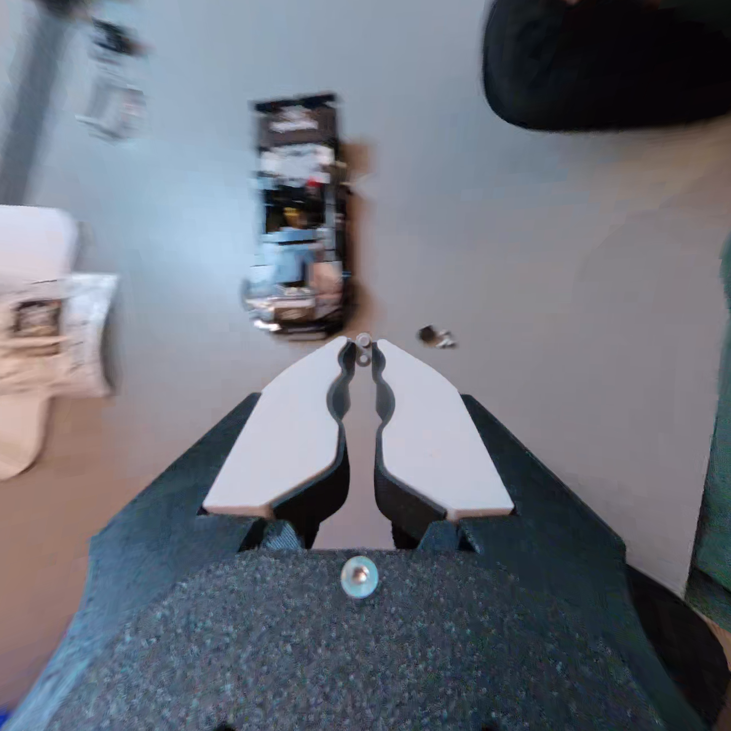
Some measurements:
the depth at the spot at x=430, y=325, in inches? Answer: It's about 8.9 inches away.
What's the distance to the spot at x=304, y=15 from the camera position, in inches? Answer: About 10.0 inches from the camera.
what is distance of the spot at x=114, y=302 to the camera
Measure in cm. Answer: About 25.5 centimeters from the camera.
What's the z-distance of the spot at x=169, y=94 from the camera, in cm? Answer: 26.3 centimeters.
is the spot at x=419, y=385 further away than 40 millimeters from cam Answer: yes
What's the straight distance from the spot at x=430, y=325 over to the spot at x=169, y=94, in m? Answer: Somewhere around 0.299 meters.
